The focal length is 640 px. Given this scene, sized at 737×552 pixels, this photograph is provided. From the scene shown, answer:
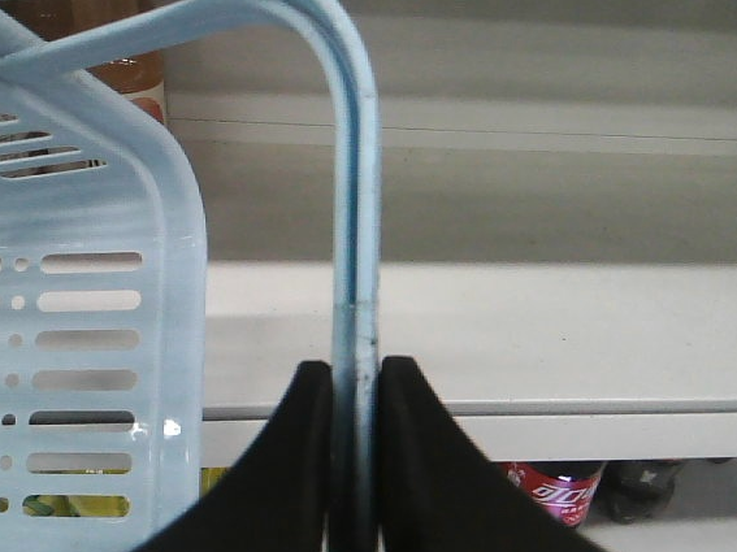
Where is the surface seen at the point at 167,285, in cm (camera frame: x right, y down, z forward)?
(-8.6, 0.4, 27.7)

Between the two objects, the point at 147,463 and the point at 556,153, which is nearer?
the point at 147,463

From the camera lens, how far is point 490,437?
1.208 ft

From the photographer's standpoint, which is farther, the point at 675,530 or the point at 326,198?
the point at 675,530

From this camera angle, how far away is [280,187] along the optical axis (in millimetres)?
546

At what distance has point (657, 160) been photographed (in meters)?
0.645

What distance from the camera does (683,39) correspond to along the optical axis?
23.69 inches

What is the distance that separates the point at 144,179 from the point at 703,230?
17.93 inches

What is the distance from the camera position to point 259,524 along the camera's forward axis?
0.069 m

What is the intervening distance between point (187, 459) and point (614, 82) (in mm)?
536

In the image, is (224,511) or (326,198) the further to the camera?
(326,198)

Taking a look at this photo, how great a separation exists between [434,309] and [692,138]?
408 mm

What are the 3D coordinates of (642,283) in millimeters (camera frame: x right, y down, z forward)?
(195, 5, 466)

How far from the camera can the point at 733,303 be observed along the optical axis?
455 mm

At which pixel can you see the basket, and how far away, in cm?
(72, 281), 26.9 cm

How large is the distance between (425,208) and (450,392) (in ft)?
0.679

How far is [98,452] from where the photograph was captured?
0.899 feet

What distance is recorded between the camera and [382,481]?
0.326ft
